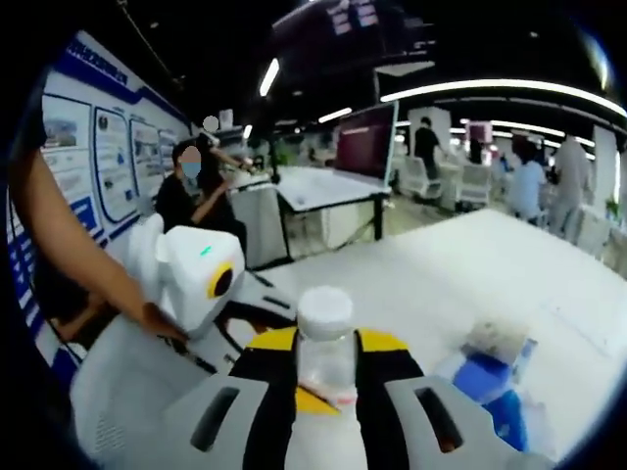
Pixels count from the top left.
### Can you tell how far the point at (x=166, y=302) is from the camera, in metres?
0.101 m, roughly.

### Which is farther from the spot the photo was taken from, the point at (x=172, y=327) or the point at (x=404, y=302)?
I'd go with the point at (x=404, y=302).

### The point at (x=347, y=344) to the point at (x=172, y=327), how far, in metres?
Looks like 0.135 m.

